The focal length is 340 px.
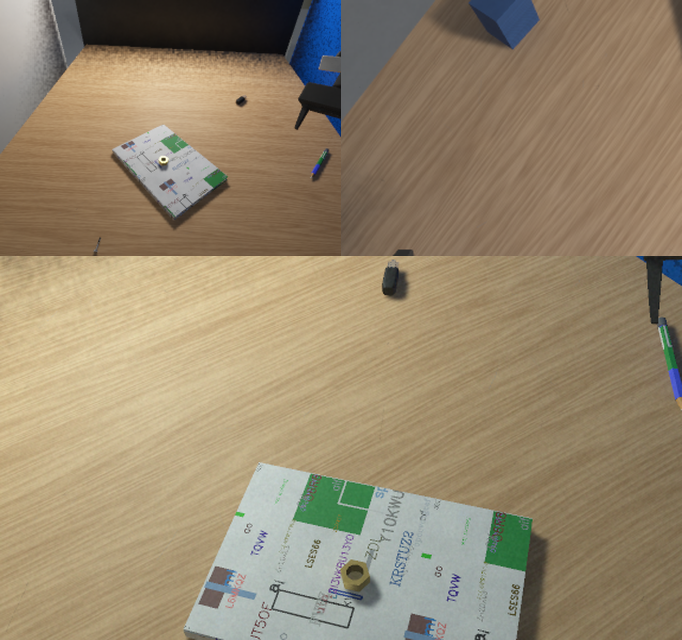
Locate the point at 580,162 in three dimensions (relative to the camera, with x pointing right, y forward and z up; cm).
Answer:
(5.6, 26.5, -2.8)

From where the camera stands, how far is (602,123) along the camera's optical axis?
0.891 feet

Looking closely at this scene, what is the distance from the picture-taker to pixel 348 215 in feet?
1.08

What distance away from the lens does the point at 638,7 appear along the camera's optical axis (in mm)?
303

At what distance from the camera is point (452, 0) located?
39.1 centimetres

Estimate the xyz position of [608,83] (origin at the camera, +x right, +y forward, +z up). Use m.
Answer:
(0.083, 0.284, 0.036)

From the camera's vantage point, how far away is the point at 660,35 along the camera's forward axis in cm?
28.4

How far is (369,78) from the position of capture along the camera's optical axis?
1530 millimetres

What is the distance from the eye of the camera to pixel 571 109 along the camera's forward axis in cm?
28.7

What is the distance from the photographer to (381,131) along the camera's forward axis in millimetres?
355

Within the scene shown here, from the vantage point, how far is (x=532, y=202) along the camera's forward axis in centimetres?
26.7
